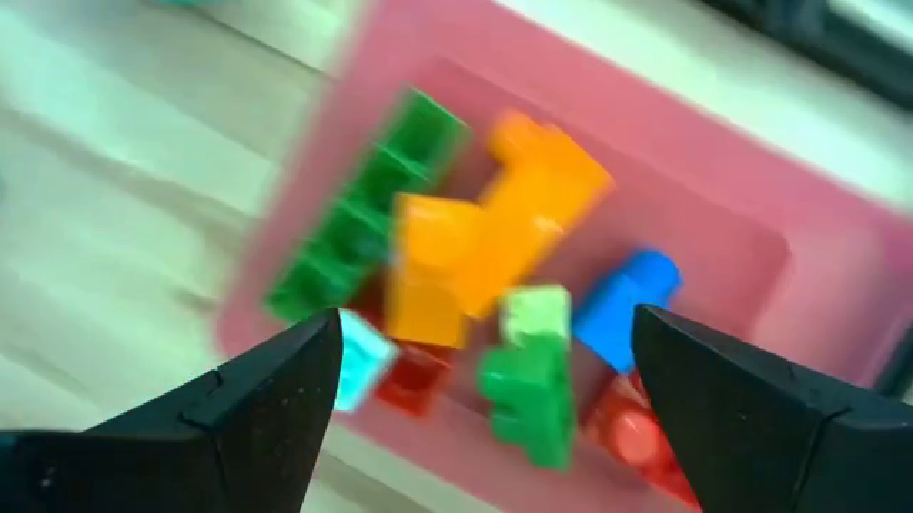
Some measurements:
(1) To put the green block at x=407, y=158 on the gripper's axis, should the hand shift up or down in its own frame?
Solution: up
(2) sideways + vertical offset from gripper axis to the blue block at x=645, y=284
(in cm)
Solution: 8.2 cm to the right, 3.7 cm down
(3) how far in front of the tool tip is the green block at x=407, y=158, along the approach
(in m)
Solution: 0.127 m
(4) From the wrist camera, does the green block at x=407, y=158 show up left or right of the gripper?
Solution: left
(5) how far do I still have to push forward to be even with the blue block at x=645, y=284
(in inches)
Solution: 4.3 in
